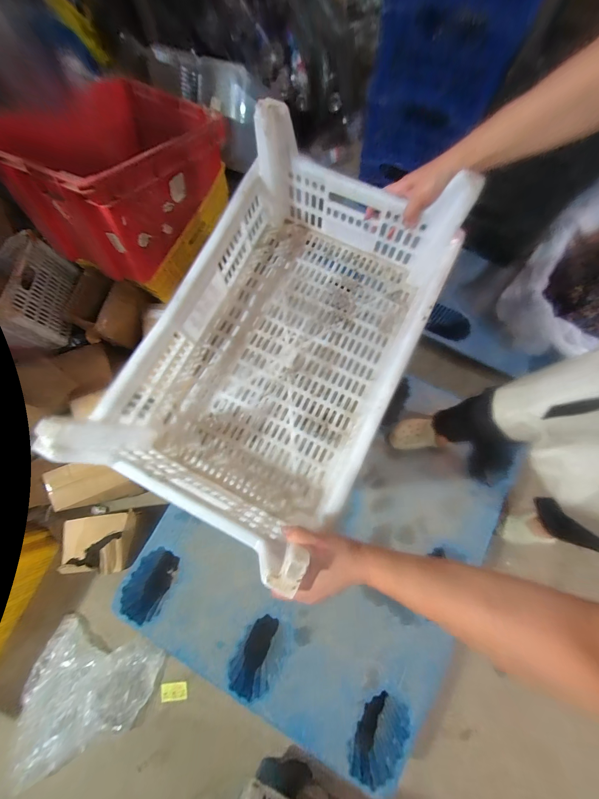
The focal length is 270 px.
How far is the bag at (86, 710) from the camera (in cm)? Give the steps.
Edges: (84, 621), (14, 794)
True size: about 61.9 cm
Size in pixels = sqrt((84 - 14)^2 + (794 - 621)^2) = 187 px
Distance from the camera = focal length * true size / size in pixels = 270 * 61.9 / 187 = 89.4 cm
